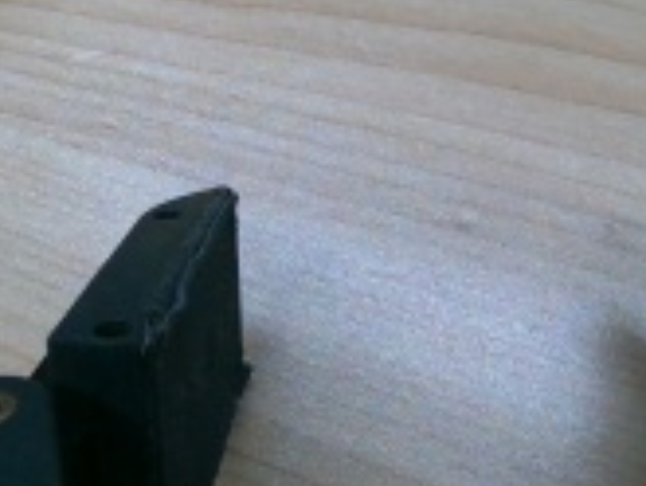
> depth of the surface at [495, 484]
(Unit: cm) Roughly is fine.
10cm
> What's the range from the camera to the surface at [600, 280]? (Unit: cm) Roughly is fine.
11cm
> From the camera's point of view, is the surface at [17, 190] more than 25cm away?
No
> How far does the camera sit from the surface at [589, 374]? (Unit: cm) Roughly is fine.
11cm
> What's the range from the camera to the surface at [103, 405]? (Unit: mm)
67mm
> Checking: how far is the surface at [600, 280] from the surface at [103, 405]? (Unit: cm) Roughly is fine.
7cm
